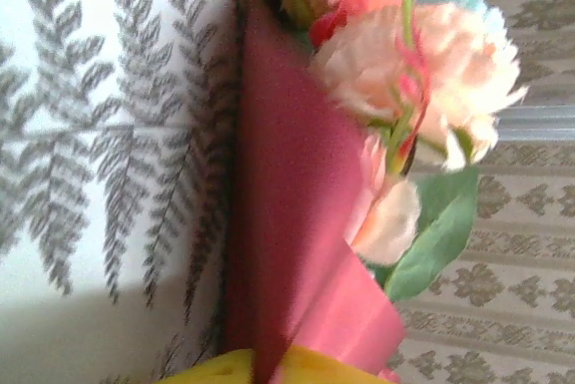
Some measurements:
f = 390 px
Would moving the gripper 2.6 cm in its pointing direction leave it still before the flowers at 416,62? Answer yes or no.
yes

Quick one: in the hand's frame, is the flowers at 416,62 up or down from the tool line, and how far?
up 0.064 m

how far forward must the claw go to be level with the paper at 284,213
0.009 m

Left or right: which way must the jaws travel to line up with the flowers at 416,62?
right

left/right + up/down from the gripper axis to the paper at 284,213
right 0.004 m / up 0.036 m

